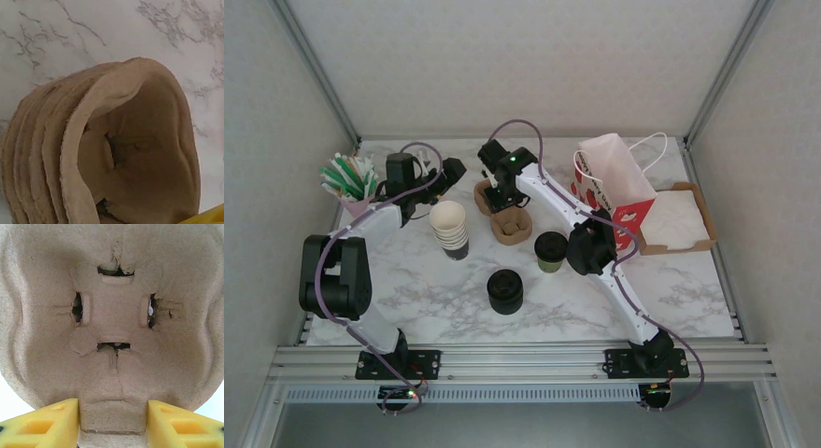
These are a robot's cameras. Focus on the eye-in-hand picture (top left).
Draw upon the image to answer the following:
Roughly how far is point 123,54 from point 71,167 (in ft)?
0.534

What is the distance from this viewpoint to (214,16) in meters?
0.425

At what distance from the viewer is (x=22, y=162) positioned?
0.191m

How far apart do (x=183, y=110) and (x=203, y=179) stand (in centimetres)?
16.6

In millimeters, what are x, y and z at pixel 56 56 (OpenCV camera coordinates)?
(-35, -36, 275)

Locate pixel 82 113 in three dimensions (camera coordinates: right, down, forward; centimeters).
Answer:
(-1.2, 0.0, 18.2)

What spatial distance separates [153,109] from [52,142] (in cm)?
8.2

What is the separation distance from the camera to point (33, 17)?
263 mm

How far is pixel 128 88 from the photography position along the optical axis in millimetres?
207

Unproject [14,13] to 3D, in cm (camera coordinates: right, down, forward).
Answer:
(-5.7, -5.8, 25.3)

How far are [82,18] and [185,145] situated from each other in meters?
0.112

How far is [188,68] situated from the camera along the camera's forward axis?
0.386 meters

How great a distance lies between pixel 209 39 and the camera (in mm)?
415

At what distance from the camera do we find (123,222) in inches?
9.46

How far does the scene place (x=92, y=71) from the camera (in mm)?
212

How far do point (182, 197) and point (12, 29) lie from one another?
0.453 feet

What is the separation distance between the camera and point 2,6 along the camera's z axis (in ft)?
0.813

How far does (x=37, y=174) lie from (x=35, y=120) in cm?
2.3
